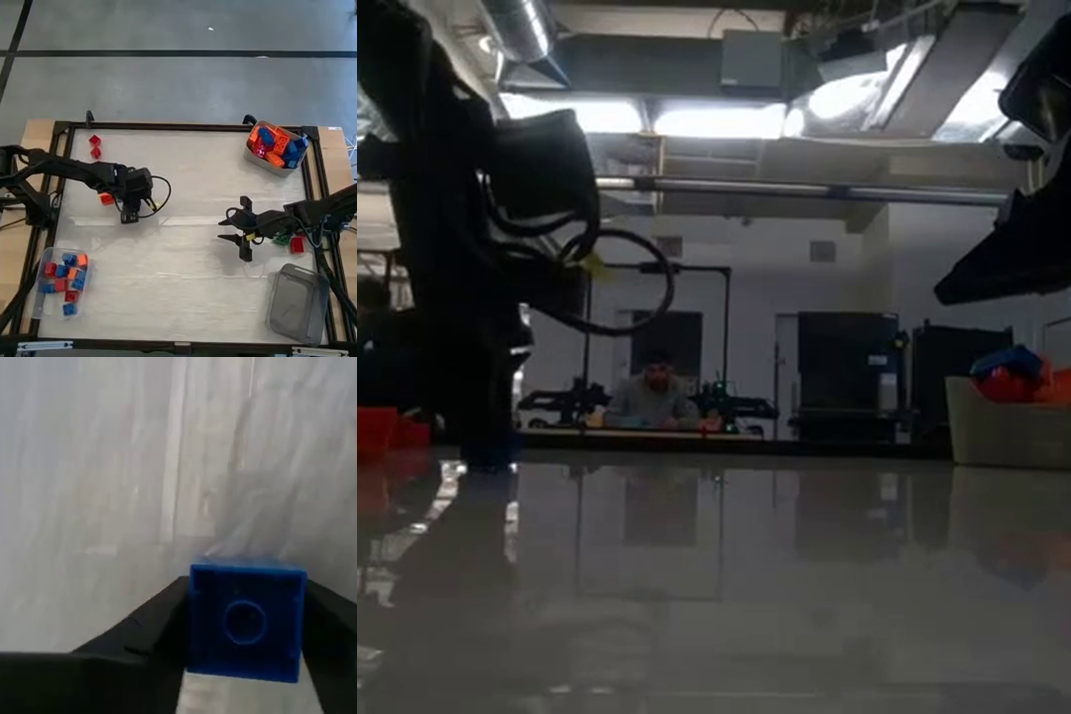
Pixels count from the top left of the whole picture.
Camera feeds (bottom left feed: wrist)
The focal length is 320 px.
Is point <260, 696> more remote from the camera than the small blue brick at <246, 619>?
[A] No
[B] Yes
B
What's the depth to point <133, 379>?
[A] 56 millimetres
[B] 111 millimetres
[C] 219 millimetres
B
Taking depth into account, what's the distance between the small blue brick at <246, 619> and point <275, 486>?
[A] 32 millimetres
[B] 45 millimetres
B
Report the depth value at point <34, 537>.
[A] 85 millimetres
[B] 58 millimetres
[C] 124 millimetres
C
If you measured straight from point <133, 379> to point <260, 696> with a ruler, what would you get?
[A] 119 millimetres
[B] 40 millimetres
[C] 69 millimetres
A
How far is point <111, 566> from where the picture was taken?
[A] 214 millimetres
[B] 707 millimetres
[C] 389 millimetres
[D] 118 millimetres
D
How far away from the viewer does point <275, 486> sit?
[A] 104 millimetres
[B] 49 millimetres
[C] 23 millimetres
A
